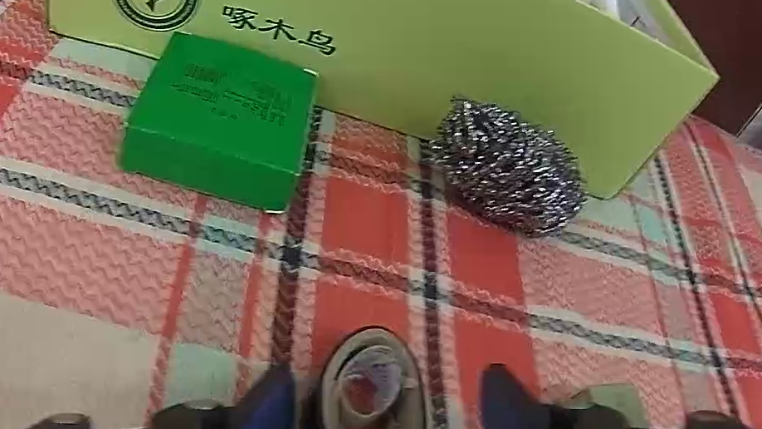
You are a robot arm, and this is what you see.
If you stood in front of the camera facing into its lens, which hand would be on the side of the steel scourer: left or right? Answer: left
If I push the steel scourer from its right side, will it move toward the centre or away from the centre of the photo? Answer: toward the centre
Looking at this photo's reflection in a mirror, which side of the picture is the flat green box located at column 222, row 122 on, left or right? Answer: right
